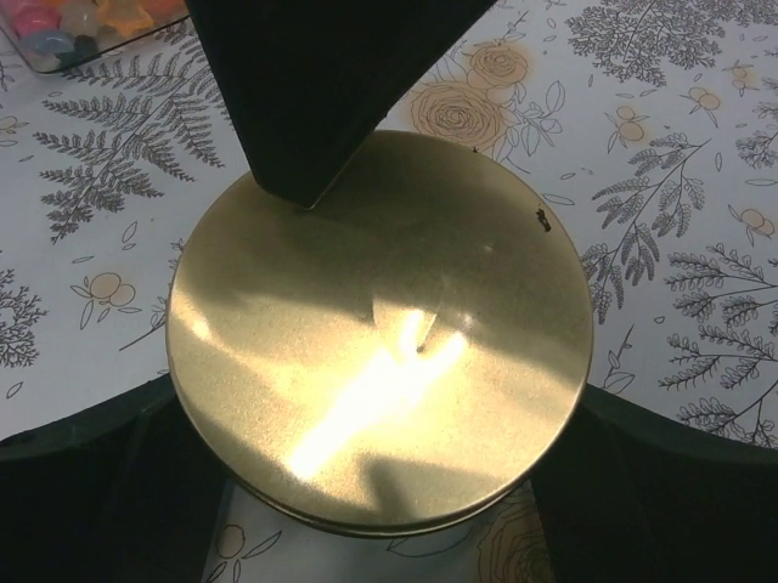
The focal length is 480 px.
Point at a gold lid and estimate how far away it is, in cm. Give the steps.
Position in the image: (379, 349)
Edges: (184, 404), (583, 272)
Size in the image = √((583 − 184)² + (404 − 272)²) = 420 px
True size ≈ 7.8 cm
Distance = focal length × true size ÷ size in the image = 480 × 7.8 ÷ 420 = 8.9 cm
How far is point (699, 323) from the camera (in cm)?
16.9
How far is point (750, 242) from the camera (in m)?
0.186
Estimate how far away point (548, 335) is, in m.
0.088
